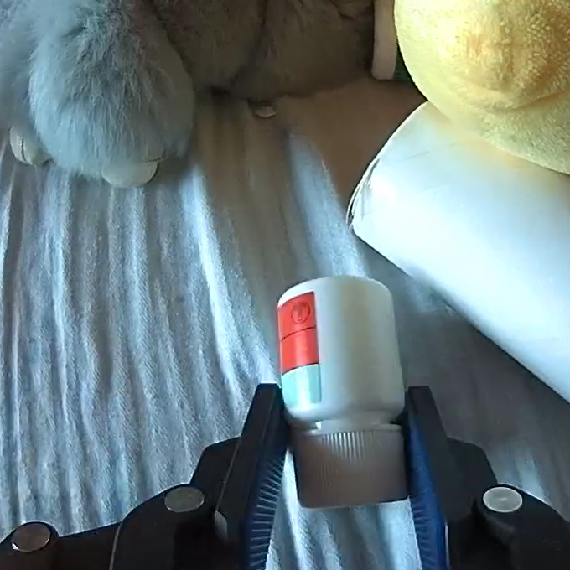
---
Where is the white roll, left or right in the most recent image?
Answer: right
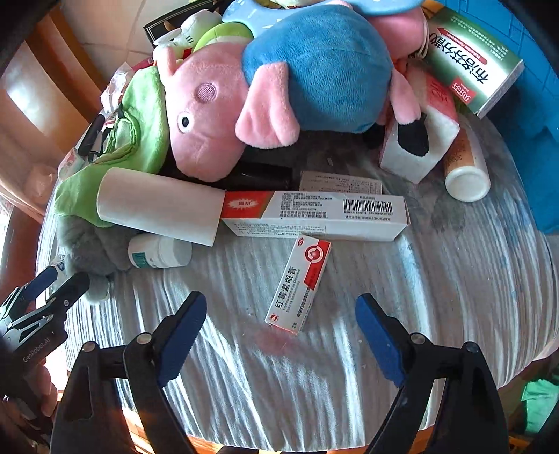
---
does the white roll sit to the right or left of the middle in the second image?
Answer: left
